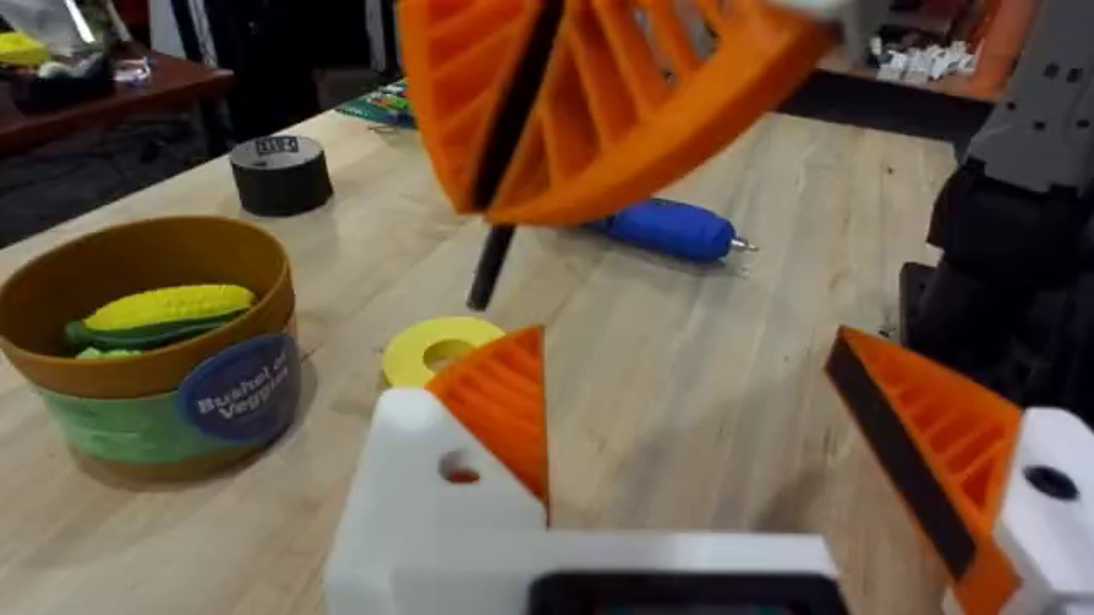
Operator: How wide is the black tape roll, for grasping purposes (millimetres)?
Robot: About 82 mm across.
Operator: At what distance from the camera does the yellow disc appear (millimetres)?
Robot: Maybe 425 mm.
